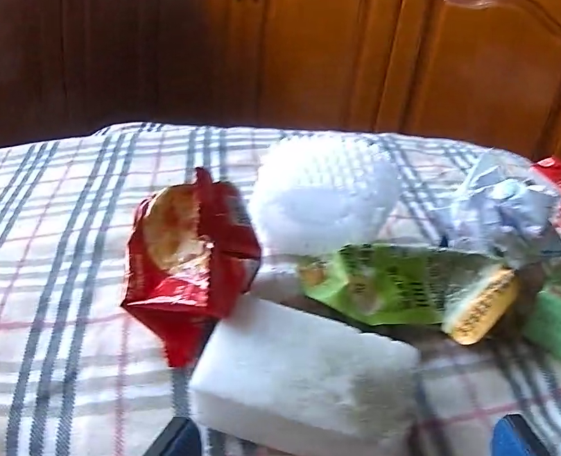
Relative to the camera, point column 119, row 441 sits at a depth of 14 centimetres.
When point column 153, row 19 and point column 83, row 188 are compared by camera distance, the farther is point column 153, row 19.
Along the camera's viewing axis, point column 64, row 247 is 24 centimetres out.
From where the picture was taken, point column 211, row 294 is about 16 centimetres away.
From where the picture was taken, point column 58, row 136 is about 126 centimetres away.
